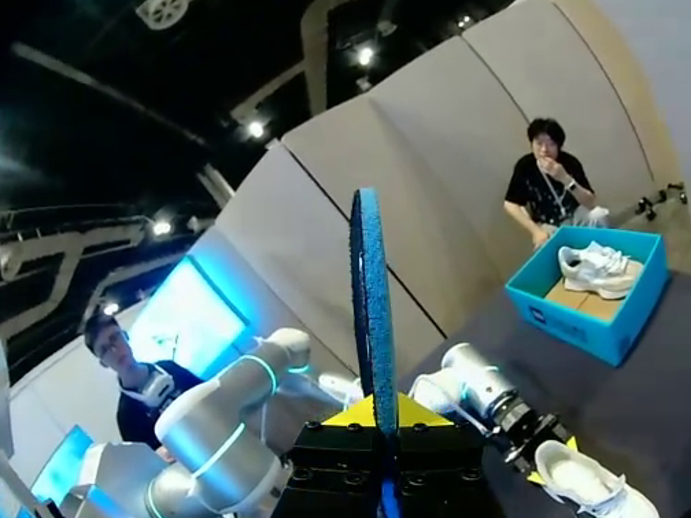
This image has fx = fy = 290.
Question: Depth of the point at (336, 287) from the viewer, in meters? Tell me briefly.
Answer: The range from the camera to the point at (336, 287) is 1.845 meters.

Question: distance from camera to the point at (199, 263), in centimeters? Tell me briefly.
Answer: The camera is separated from the point at (199, 263) by 188.4 centimeters.

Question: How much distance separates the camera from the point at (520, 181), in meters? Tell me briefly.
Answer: Seen from the camera, the point at (520, 181) lies at a depth of 1.428 meters.

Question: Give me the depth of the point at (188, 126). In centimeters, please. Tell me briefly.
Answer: In camera coordinates, the point at (188, 126) has a depth of 372.2 centimeters.

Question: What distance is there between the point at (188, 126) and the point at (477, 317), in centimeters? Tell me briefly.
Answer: The real-world distance between the point at (188, 126) and the point at (477, 317) is approximately 469.4 centimeters.

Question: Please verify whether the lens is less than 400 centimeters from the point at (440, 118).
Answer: Yep.

